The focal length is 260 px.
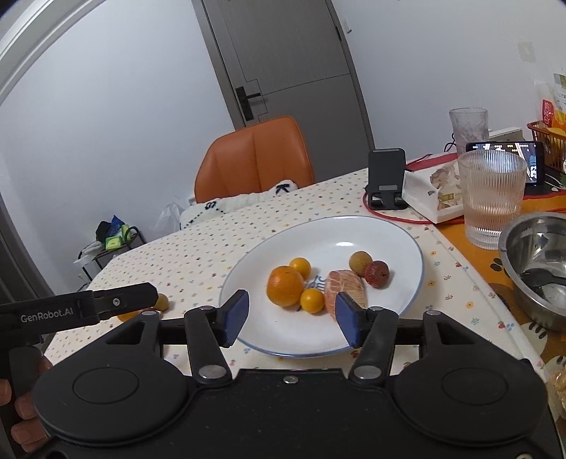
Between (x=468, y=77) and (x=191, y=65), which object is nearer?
(x=468, y=77)

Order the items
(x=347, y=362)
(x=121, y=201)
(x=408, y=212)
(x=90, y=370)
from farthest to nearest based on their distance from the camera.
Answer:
(x=121, y=201) → (x=408, y=212) → (x=347, y=362) → (x=90, y=370)

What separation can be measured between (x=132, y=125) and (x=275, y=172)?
1.369m

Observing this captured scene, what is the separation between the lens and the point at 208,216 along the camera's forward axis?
84.4 cm

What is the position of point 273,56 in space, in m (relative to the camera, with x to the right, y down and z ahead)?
(-0.113, -1.137, 1.424)

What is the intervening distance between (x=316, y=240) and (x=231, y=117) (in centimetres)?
152.2

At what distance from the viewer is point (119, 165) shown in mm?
1610

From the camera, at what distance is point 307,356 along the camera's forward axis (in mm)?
170

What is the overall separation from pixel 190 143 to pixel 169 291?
59.73 inches

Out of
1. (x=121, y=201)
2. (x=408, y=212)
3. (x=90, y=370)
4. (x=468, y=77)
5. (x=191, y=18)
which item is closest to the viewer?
(x=90, y=370)

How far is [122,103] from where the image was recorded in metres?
1.420

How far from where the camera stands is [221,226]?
0.540 metres

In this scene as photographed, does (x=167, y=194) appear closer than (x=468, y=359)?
No

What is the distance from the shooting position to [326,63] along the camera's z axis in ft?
4.833

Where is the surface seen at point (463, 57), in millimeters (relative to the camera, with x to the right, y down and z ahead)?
(556, -567, 573)

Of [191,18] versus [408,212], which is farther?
[191,18]

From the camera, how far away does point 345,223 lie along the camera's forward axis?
0.321m

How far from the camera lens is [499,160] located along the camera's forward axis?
23.3 cm

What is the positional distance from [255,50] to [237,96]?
1.114 ft

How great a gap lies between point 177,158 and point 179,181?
0.172 m

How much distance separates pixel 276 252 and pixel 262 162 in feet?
2.001

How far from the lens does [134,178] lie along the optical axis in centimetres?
167.4

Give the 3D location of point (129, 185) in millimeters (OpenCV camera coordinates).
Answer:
(-1205, -356, 1687)
